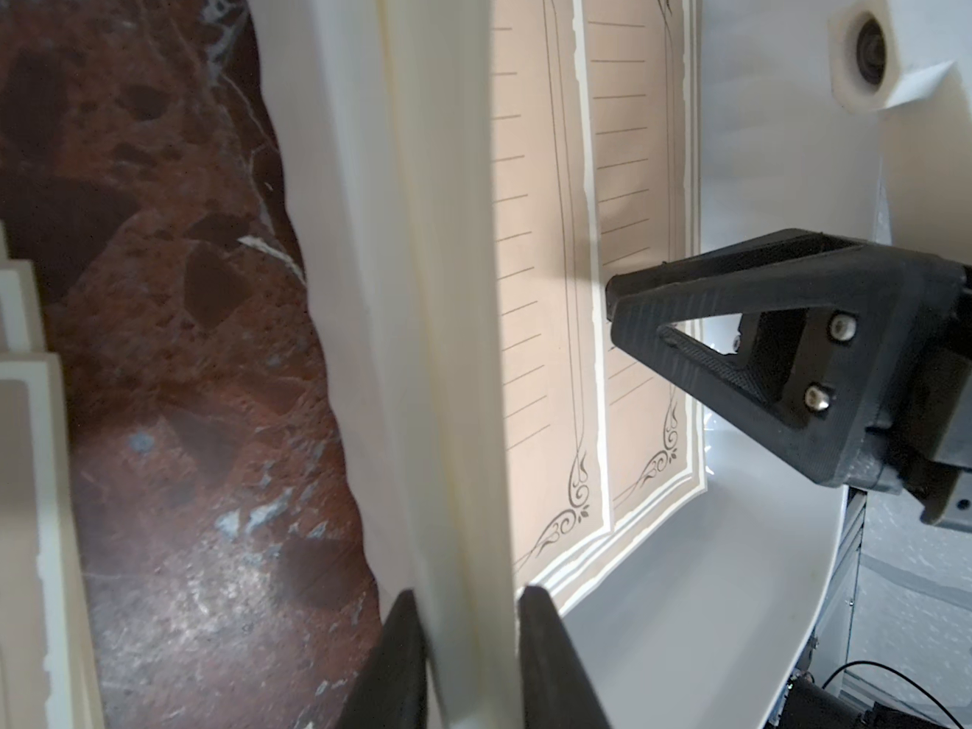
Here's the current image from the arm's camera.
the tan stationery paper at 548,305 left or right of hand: right
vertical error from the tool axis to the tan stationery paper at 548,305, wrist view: up 0.012 meters
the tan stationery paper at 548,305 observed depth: 0.187 meters
